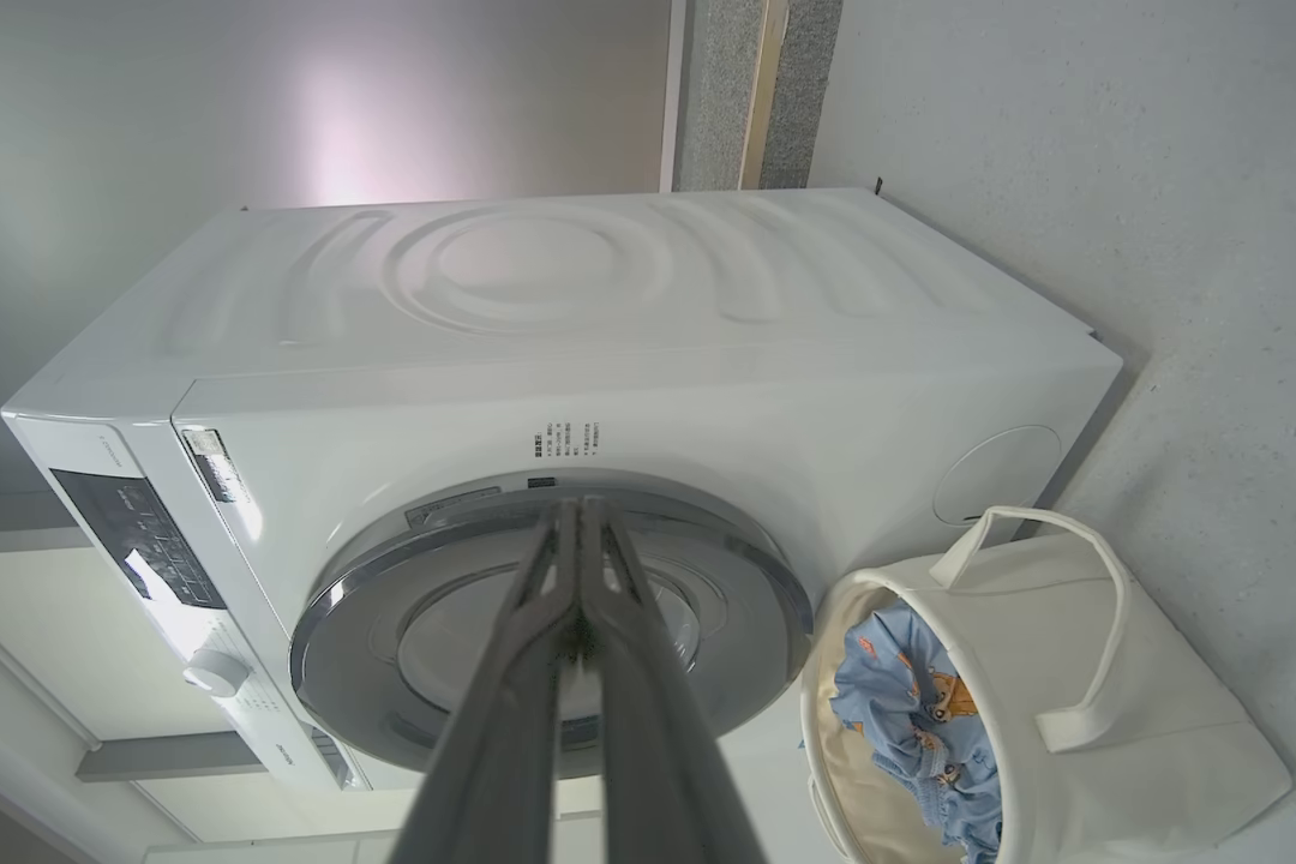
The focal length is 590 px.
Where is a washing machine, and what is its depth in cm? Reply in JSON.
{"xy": [743, 361], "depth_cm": 42.7}
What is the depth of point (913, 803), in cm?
56.1
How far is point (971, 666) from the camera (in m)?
0.37
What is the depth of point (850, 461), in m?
0.46
